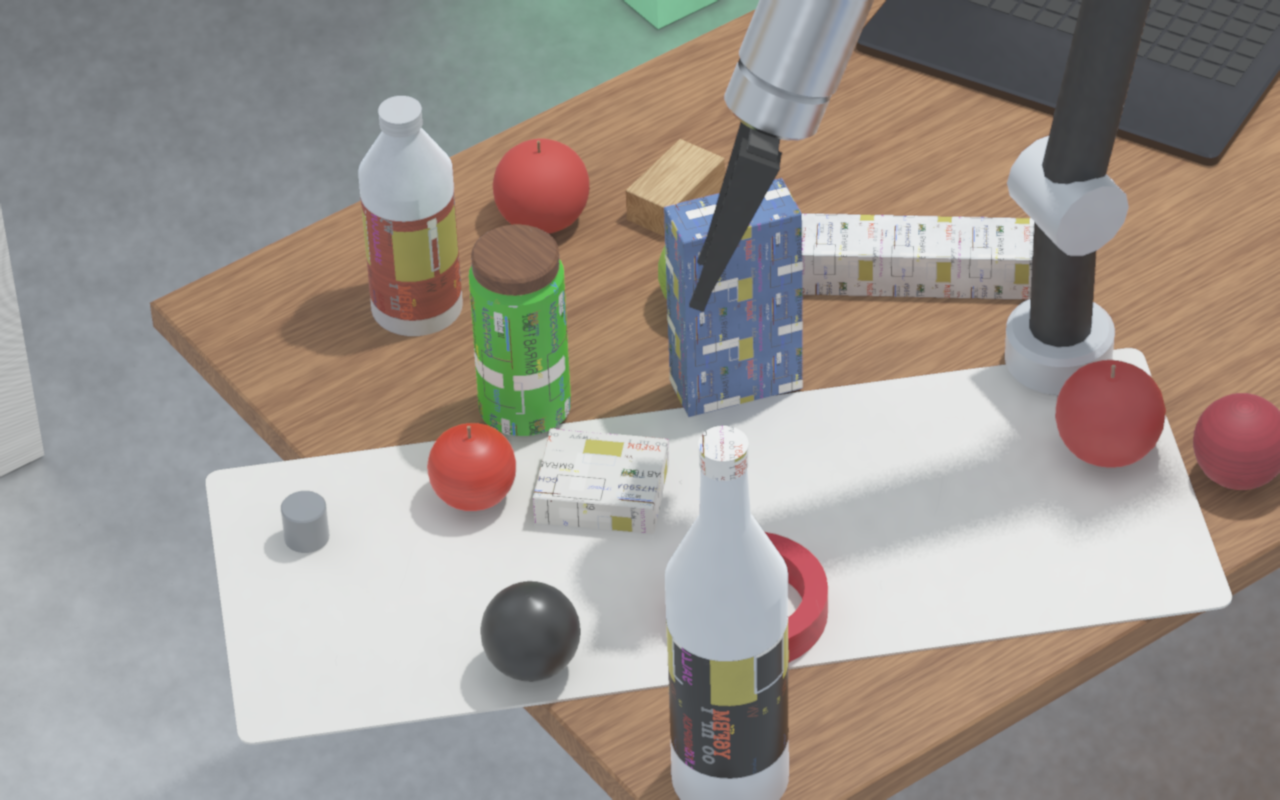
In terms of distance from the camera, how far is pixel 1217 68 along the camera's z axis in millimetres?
3248

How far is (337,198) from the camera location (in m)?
4.22

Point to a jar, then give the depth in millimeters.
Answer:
[520,330], 2916 millimeters

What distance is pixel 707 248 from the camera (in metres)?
2.82

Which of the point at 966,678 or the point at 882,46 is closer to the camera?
the point at 966,678

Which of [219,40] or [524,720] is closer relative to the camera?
[524,720]

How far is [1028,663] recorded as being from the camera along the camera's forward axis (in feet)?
9.28

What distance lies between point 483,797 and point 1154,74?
2.913ft

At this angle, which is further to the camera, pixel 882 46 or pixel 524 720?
pixel 524 720

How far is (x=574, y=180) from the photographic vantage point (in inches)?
122.66

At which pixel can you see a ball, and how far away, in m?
[530,631], 2.779 m

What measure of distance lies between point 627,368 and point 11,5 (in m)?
1.61

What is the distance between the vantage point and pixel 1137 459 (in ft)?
9.62

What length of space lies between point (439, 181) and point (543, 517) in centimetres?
25.5

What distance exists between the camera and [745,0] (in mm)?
4433

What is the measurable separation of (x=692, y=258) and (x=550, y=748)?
0.89m

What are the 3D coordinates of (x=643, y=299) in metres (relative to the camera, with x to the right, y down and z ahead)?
(0.003, -0.073, 3.097)

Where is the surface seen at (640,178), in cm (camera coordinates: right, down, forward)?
(0.0, -16.4, 314.9)

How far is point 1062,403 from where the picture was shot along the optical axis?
9.612 ft
